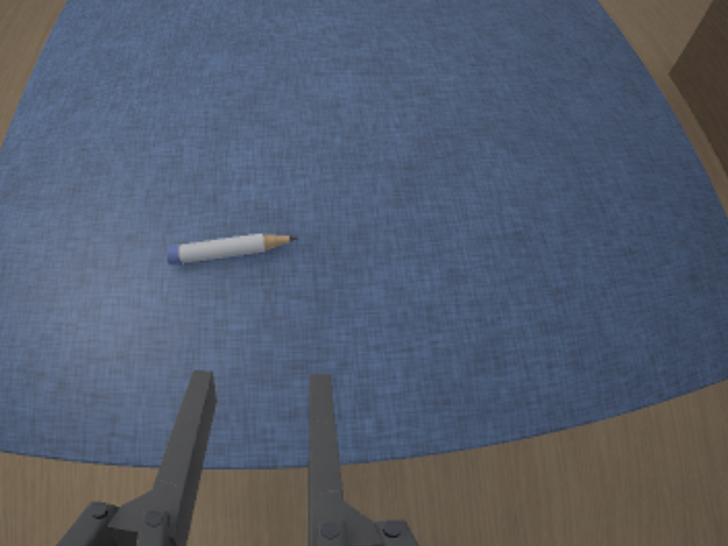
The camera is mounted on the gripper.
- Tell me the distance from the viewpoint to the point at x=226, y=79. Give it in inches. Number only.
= 18.5
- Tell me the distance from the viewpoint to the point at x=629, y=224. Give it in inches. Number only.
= 17.2
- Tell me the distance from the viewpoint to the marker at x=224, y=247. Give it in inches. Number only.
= 14.6
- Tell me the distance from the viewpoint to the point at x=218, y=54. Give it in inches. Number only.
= 19.1
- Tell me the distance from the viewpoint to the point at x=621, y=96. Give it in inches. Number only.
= 20.5
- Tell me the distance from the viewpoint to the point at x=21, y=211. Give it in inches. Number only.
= 14.9
